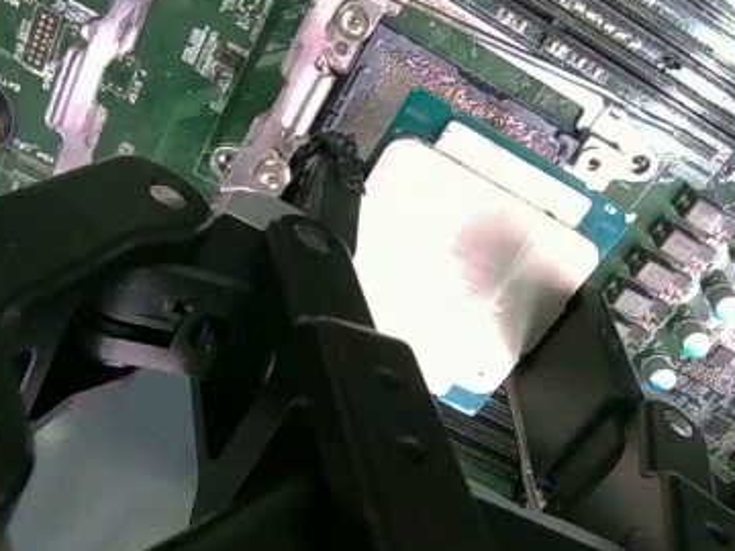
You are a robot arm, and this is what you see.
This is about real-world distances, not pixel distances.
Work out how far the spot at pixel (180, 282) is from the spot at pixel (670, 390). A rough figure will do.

Best guess: 7 inches.

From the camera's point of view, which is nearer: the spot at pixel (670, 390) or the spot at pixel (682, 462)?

the spot at pixel (682, 462)

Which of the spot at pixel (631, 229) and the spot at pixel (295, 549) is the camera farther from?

The spot at pixel (631, 229), I'd say.

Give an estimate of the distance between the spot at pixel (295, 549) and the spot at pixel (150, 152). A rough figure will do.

Roughly 7 inches.

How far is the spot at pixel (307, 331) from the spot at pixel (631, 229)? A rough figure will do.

The distance is about 6 inches.

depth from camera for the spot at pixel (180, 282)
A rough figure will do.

Approximately 4 inches.

